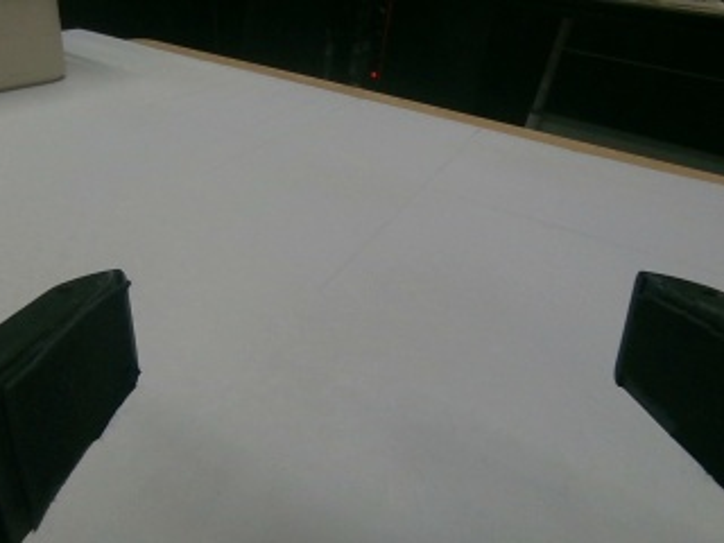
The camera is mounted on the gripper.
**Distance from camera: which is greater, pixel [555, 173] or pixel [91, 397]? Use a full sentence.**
Between pixel [555, 173] and pixel [91, 397], the object deeper in the scene is pixel [555, 173].

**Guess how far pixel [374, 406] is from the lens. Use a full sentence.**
The depth of pixel [374, 406] is 17.1 cm.

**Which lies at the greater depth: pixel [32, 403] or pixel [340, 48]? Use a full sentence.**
Of pixel [32, 403] and pixel [340, 48], the more distant from the viewpoint is pixel [340, 48].

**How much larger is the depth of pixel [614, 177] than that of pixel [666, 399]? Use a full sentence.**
Taking pixel [666, 399] as the reference, pixel [614, 177] is farther away by 29.0 cm.

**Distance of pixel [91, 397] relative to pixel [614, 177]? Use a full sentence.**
Pixel [91, 397] lies at a distance from pixel [614, 177] of about 38.9 cm.

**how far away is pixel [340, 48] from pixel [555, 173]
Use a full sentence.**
As the crow flies, pixel [555, 173] to pixel [340, 48] is 162.9 cm.

